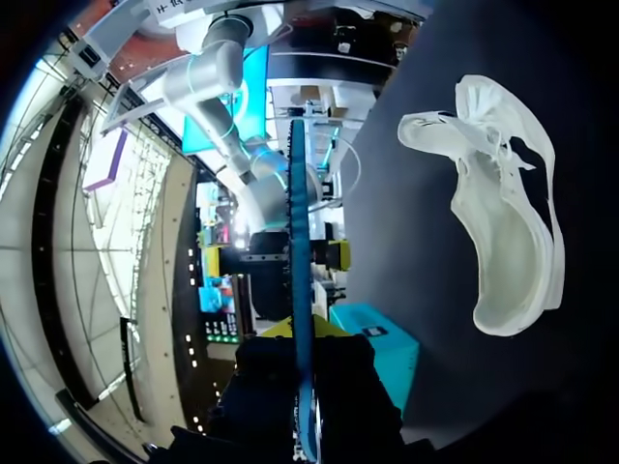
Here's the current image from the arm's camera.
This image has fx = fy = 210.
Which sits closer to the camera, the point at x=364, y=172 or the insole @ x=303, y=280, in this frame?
The insole @ x=303, y=280
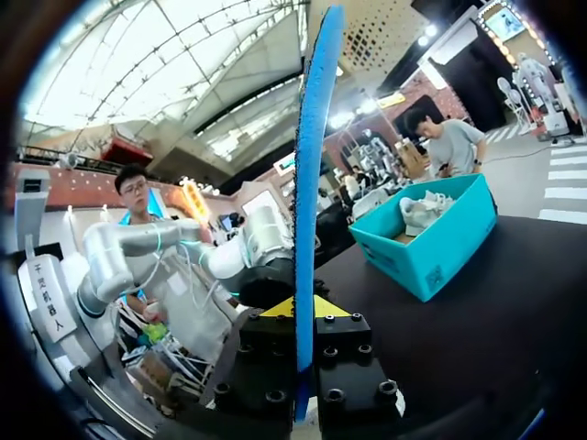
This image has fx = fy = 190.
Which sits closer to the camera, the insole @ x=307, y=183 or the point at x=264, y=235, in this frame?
The insole @ x=307, y=183
